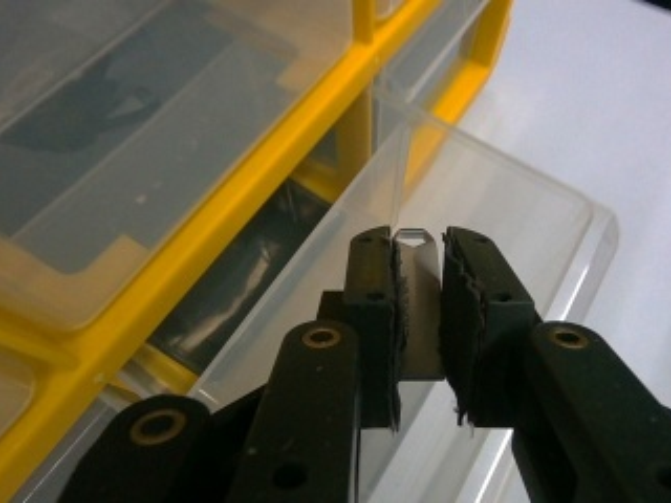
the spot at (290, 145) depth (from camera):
12.9 cm.
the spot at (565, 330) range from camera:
7.1 cm.
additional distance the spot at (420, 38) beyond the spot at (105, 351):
6.1 cm.
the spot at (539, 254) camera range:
23.6 cm.
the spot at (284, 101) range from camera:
12.8 cm.
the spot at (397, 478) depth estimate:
19.5 cm.
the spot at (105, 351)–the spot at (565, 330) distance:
9.6 cm.
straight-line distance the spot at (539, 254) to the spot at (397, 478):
13.4 cm.
